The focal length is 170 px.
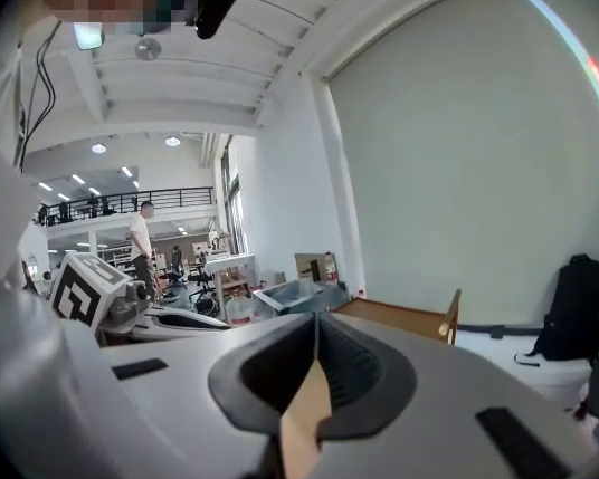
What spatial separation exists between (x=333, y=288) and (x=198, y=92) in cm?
263.2

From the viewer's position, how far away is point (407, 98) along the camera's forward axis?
0.782 metres

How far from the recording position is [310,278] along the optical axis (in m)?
1.404

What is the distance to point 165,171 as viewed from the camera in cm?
570.7

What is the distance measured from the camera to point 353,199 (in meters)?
1.322

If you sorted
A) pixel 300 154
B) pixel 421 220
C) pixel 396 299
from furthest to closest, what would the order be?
pixel 300 154 → pixel 396 299 → pixel 421 220

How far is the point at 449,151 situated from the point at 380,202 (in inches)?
22.50

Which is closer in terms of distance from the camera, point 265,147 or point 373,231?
point 373,231

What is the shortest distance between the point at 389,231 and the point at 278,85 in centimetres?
204.9

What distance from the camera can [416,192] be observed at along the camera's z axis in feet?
2.946

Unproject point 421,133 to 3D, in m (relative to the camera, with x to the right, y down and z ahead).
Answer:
(0.749, -0.659, 0.780)

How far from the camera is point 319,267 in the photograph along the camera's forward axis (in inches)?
54.10

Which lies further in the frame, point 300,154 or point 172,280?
point 172,280

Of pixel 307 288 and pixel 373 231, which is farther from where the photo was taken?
pixel 307 288

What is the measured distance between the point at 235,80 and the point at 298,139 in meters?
1.191

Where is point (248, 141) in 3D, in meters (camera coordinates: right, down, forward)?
(-0.920, -1.707, 2.669)

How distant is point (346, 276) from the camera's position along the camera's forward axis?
3.978 ft

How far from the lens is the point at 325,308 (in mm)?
1068

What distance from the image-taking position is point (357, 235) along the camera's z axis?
130.7cm

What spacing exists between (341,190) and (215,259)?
1.936 meters

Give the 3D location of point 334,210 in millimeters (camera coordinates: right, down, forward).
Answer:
(262, -217, 1231)

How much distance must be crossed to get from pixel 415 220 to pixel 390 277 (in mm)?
456

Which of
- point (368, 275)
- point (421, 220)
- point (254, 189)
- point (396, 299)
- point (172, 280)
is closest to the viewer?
point (421, 220)
